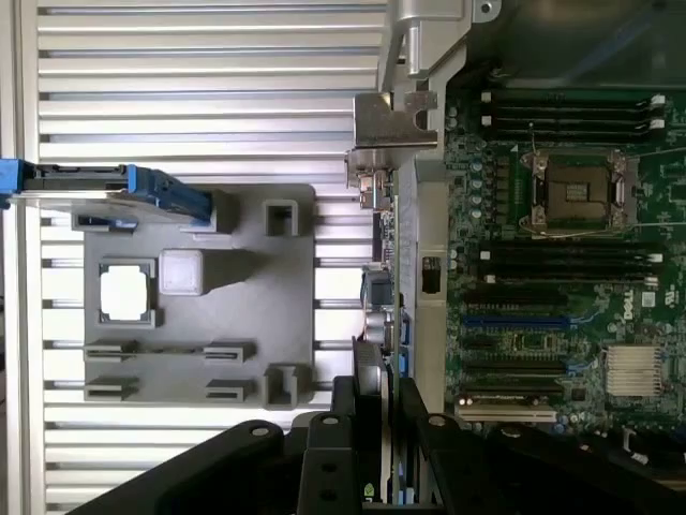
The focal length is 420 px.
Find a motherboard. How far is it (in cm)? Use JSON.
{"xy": [568, 273], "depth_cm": 37.2}
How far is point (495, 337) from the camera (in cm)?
38.0
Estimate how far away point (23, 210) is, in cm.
41.1
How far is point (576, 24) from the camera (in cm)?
27.0
